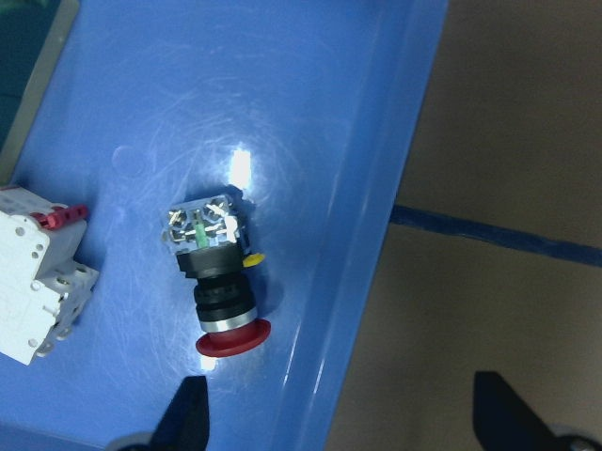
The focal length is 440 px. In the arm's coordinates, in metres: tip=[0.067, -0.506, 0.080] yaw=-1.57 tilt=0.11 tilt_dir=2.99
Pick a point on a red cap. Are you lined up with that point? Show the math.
Red cap: at (232, 342)
Spot straight below the gripper: (330, 320)
Gap right in the picture ≈ -0.046 m
Gap up in the picture ≈ -0.004 m
Picture right, in the arm's axes = (cos(yaw), sin(yaw)) = (cos(-1.57), sin(-1.57)) = (0.001, -1.000)
Picture up, in the arm's axes = (-sin(yaw), cos(yaw)) = (1.000, 0.001)
Move = gap right × picture right + gap up × picture up = -0.046 × (0.001, -1.000) + (-0.004) × (1.000, 0.001) = (-0.004, 0.046) m
New position = tip + move = (0.067, -0.506) + (-0.004, 0.046) = (0.063, -0.460) m
Length of the move = √((-0.004)² + 0.046²) = 0.046 m
Lined up (within 0.02 m)? 0.046 ≥ 0.02, so no
